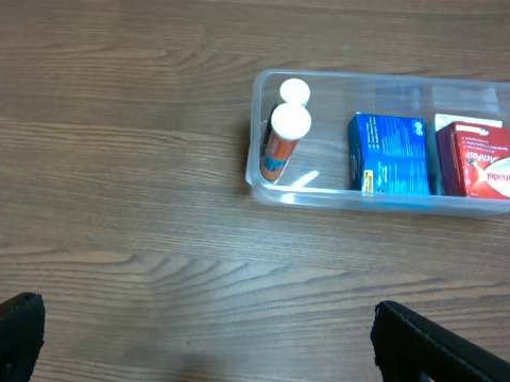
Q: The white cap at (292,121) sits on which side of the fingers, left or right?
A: Right
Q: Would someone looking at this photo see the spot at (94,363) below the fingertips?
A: Yes
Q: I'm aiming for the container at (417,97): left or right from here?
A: Right
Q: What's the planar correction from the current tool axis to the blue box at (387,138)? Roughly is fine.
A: Right by 21cm, down by 5cm
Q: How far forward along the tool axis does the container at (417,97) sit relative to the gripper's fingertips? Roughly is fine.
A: About 32cm
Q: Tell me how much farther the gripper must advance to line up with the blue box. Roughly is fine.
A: About 32cm
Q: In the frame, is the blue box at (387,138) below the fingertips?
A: No
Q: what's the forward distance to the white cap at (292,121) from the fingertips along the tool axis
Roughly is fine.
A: About 22cm
